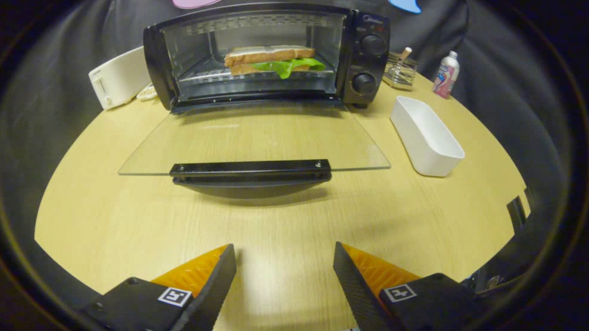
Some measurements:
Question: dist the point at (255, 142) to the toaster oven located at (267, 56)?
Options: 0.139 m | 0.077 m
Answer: 0.139 m

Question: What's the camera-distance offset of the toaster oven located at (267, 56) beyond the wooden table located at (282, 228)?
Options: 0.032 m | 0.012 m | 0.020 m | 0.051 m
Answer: 0.051 m

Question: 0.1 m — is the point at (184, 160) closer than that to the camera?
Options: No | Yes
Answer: No

